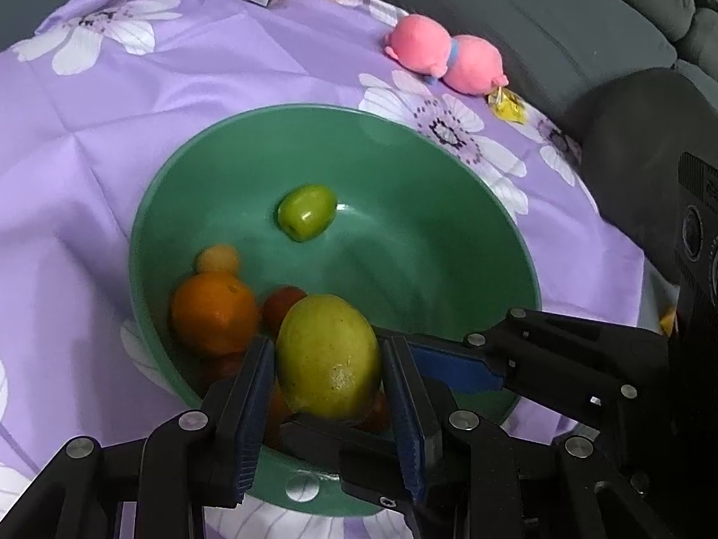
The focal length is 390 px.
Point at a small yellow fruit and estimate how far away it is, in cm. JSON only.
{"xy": [218, 259], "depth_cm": 21.3}
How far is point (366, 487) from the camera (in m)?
0.09
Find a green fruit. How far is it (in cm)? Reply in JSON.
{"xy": [307, 212], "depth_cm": 24.3}
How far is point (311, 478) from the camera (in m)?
0.11
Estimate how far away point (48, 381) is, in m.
0.14
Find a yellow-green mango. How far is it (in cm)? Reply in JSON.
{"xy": [329, 357], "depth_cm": 10.9}
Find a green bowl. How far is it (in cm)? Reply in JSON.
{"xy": [336, 116], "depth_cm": 23.1}
